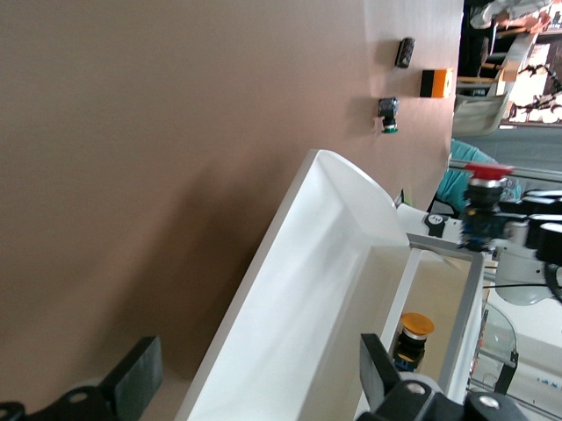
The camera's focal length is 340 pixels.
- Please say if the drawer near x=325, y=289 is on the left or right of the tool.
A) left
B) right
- B)
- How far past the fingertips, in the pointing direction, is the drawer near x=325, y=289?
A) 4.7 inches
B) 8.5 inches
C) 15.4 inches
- B)
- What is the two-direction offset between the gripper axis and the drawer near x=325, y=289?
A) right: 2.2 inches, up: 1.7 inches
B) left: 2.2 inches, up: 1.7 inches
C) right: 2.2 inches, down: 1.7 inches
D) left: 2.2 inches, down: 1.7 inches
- C)
